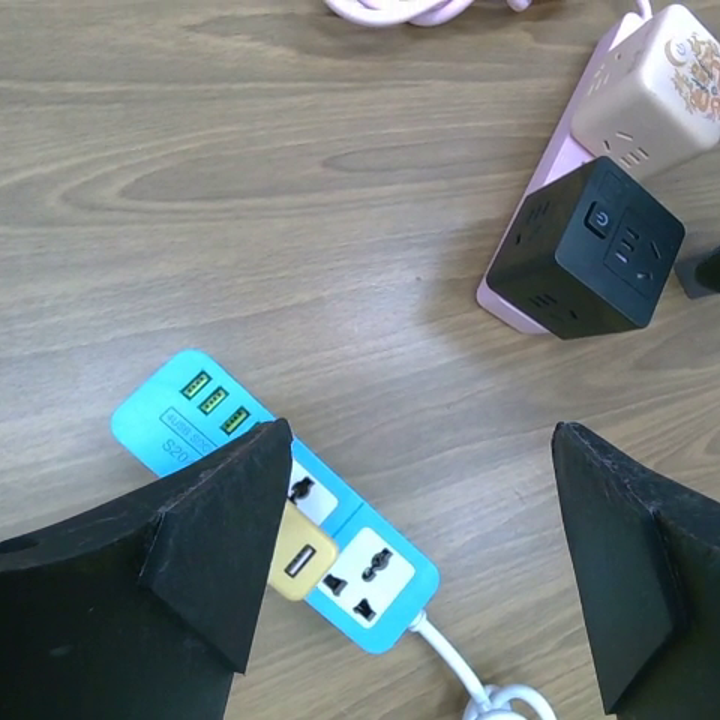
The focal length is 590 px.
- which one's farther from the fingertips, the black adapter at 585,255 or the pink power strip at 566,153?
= pink power strip
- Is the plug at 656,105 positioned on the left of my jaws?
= no
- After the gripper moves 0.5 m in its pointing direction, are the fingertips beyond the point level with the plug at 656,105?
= yes
